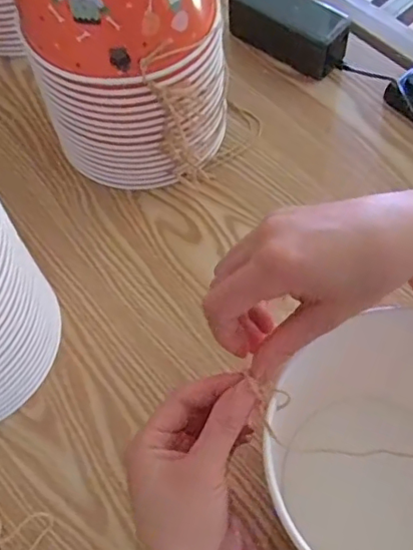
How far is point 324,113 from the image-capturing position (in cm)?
58.5

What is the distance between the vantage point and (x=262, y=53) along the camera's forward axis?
2.063 ft

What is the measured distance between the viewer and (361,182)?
21.41 inches

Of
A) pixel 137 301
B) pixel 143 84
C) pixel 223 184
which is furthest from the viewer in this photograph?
pixel 223 184

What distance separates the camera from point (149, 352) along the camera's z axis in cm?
46.7

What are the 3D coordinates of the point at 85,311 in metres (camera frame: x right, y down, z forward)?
(-0.100, 0.031, 0.486)

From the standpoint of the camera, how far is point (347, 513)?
15.69 inches

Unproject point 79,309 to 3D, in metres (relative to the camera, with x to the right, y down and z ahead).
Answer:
(-0.105, 0.029, 0.487)

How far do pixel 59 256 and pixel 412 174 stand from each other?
0.346m

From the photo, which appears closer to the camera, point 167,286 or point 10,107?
point 167,286

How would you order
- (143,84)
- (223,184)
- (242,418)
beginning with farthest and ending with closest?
(223,184), (143,84), (242,418)

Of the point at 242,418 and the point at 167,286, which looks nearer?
the point at 242,418

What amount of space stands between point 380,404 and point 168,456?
7.61 inches

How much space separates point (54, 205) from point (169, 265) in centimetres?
12.8

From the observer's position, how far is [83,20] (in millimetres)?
396

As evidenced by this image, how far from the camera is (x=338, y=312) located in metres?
0.285

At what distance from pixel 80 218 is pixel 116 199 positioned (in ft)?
0.125

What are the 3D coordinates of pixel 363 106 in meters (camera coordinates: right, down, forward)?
(0.170, -0.181, 0.594)

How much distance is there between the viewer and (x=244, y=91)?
60.1 cm

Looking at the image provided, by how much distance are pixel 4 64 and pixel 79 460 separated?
1.442ft

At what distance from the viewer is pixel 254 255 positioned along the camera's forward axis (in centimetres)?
28.0

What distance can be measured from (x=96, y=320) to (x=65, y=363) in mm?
43

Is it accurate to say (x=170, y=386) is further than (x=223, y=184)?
No
